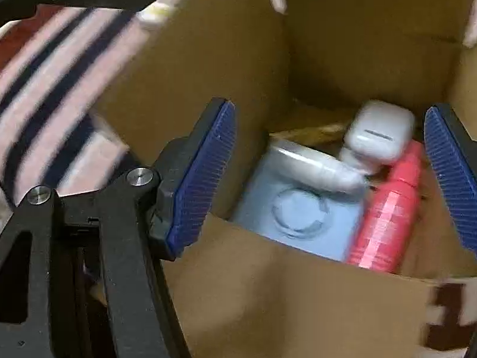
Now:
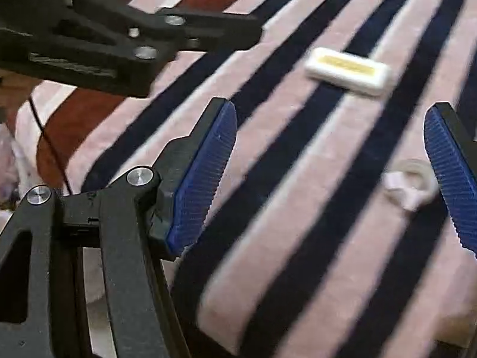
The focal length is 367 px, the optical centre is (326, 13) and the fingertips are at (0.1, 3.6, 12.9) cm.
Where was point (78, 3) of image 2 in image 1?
out of view
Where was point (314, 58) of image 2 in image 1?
[147, 11]
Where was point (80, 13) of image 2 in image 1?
out of view
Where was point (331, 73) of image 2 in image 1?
[160, 22]
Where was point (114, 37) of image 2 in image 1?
out of view
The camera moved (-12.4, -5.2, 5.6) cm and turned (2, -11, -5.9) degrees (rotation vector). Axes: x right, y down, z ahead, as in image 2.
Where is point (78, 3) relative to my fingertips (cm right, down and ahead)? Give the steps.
Same point in image 1: out of view, so can't triangulate
Estimated depth ≈ 13.1 cm
Right of the camera ≈ -10.6 cm
Down from the camera ≈ -0.4 cm
From the fingertips = (right, down, depth) − fingertips = (-10.6, -0.4, 13.1) − (0.1, 3.6, 12.9) = (-10.7, -4.0, 0.2) cm
Is that point where the fingertips would close? no
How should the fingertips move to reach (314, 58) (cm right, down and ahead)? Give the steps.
Same point in image 1: (147, 11)
Lens distortion: too large to triangulate
Estimated depth ≈ 38.5 cm
Right of the camera = (x − centre x) × depth / focal length = (314 − 326) × 38.5 / 367 = -1.3 cm
Down from the camera = (y − centre y) × depth / focal length = (58 − 13) × 38.5 / 367 = 4.7 cm
From the fingertips = (right, down, depth) − fingertips = (-1.3, 4.7, 38.5) − (0.1, 3.6, 12.9) = (-1.4, 1.1, 25.6) cm
Is that point where the fingertips would close? no
